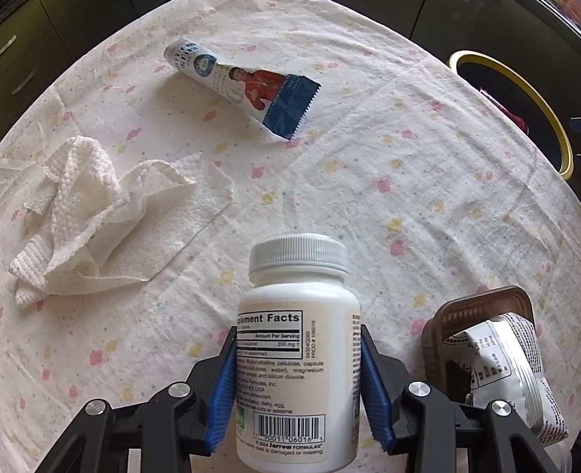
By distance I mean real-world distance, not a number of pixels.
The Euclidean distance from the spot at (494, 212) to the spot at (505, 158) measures 0.060 m.
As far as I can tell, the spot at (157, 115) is 0.175 m from the camera.
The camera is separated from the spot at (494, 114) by 0.194 m.
